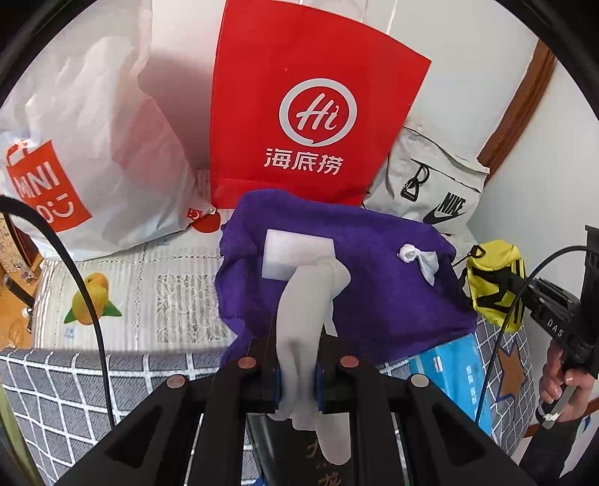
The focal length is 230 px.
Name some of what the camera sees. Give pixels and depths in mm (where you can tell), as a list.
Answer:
- blue pack (449,370): 192 mm
- red bag (311,105): 201 mm
- grey checked blanket (55,392)
- white glove (303,299): 96 mm
- purple towel (374,299): 283 mm
- white bag (93,123)

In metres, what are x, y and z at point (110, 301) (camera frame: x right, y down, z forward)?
(-0.208, 0.046, 0.193)

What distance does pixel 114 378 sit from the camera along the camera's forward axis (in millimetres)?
140

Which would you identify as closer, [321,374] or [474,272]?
[321,374]

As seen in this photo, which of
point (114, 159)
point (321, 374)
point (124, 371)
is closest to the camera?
point (321, 374)

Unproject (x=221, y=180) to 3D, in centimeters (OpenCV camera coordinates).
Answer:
(-9.6, -10.2, 27.2)

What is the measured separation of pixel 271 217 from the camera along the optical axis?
11.28 inches

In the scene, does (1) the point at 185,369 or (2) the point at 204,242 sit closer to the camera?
(1) the point at 185,369

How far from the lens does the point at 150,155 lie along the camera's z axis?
16.3 centimetres

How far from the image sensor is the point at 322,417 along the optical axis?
0.271 ft

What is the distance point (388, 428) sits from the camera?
48 mm

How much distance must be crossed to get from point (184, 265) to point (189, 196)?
3.60 inches

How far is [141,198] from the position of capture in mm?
179

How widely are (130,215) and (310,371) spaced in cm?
21.3

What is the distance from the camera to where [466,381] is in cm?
18.4

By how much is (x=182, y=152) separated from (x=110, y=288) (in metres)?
0.179

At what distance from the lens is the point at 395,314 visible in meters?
0.276

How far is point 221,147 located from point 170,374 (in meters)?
0.243
